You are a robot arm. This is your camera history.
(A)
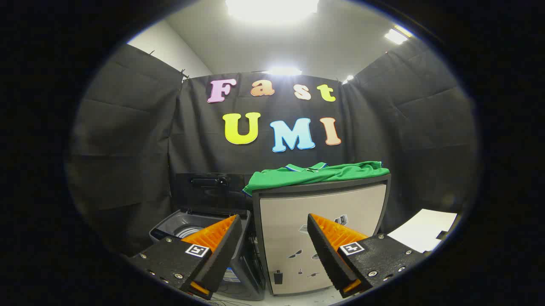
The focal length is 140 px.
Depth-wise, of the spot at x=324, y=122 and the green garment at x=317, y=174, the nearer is the green garment at x=317, y=174.
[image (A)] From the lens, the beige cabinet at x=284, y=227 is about 0.294 meters away.
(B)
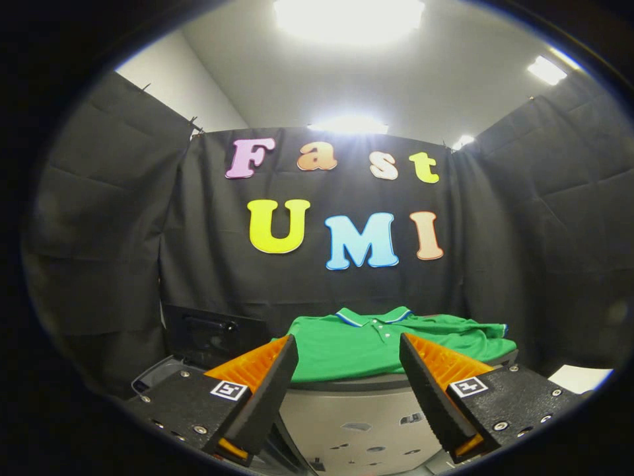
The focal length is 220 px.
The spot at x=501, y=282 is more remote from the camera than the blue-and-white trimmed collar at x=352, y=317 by 0.202 meters.
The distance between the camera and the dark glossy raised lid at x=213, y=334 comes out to 0.479 meters.
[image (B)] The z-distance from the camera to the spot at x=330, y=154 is 1.181 meters.
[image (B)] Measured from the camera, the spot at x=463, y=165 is 0.992 meters away.
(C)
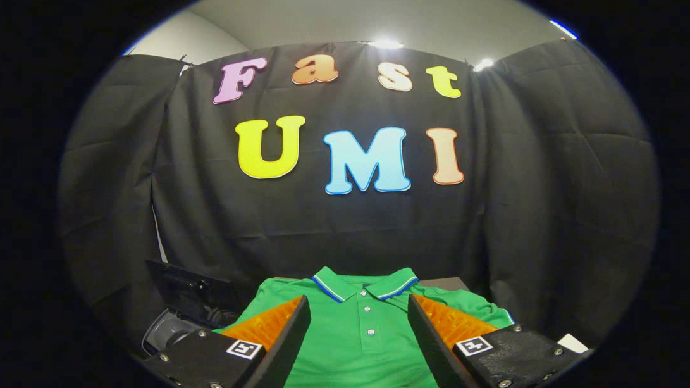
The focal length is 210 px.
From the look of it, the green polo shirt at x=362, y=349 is 0.169 meters from the camera.
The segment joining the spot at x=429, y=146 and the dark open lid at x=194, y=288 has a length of 0.988 meters.
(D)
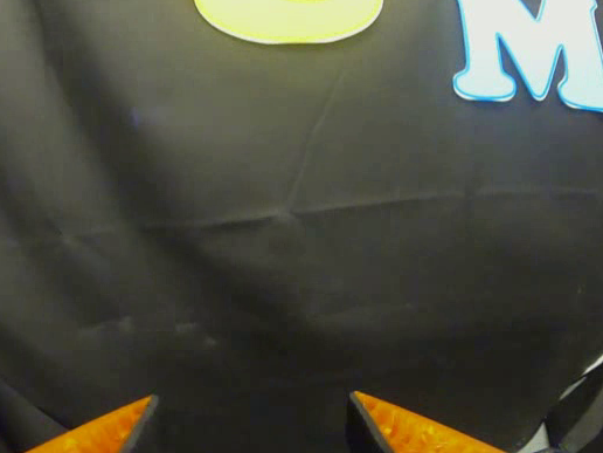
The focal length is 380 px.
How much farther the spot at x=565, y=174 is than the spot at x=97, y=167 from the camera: 0.122 meters.
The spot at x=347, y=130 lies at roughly 0.535 meters from the camera.
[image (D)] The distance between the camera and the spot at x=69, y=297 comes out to 0.485 meters.
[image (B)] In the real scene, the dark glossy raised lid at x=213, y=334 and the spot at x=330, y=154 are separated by 1.154 meters, point to point.
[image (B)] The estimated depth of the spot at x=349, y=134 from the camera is 1.231 meters.
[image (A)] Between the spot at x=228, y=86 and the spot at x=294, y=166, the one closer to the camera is the spot at x=294, y=166.
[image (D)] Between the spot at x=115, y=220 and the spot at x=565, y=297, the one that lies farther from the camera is the spot at x=565, y=297.
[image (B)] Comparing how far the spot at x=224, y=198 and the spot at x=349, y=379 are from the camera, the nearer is the spot at x=349, y=379.
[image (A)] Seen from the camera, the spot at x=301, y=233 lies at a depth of 0.295 meters.
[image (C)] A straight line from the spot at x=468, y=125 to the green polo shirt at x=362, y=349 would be 1.008 meters long.
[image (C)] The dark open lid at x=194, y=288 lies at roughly 0.344 meters from the camera.
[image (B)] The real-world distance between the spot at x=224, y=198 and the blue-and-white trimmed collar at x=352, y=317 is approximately 0.951 meters.
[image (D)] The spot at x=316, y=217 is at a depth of 0.563 meters.
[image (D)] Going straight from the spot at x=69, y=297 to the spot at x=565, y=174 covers 0.868 meters.
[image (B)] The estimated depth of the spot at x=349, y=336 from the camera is 0.369 meters.
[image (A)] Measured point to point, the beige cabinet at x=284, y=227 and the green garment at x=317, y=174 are 0.168 meters apart.
